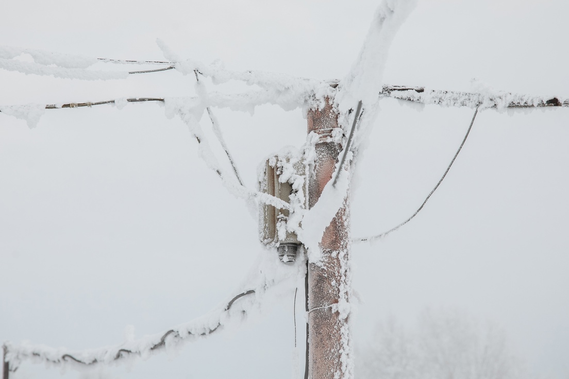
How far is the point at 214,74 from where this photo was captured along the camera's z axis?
3657 millimetres

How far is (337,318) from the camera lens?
120 inches

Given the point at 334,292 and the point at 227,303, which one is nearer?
the point at 334,292

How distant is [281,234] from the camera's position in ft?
10.8

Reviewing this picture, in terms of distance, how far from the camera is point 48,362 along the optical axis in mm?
5522

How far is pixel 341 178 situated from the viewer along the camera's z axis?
9.95 feet

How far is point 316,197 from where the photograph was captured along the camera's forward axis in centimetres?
330

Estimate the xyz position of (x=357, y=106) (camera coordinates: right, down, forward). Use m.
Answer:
(0.36, -0.40, 2.34)

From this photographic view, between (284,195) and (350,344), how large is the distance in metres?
1.06

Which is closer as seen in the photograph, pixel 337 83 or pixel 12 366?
pixel 337 83

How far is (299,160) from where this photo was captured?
10.9 ft

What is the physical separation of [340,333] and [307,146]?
1.26 m

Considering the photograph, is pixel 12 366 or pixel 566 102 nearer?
pixel 566 102

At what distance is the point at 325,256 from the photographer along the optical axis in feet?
10.3

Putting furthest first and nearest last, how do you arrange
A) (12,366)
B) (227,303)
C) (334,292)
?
(12,366) → (227,303) → (334,292)

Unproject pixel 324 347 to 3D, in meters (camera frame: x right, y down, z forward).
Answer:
(0.25, 0.97, 2.98)

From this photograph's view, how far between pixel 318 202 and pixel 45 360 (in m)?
4.32

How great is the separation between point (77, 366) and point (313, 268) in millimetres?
3296

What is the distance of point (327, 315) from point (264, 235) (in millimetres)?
730

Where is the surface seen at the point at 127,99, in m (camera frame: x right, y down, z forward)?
(-1.27, -0.73, 3.87)

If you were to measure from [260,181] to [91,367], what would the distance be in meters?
2.94

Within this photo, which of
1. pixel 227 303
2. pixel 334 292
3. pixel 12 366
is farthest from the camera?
pixel 12 366

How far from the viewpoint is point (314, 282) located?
3145mm
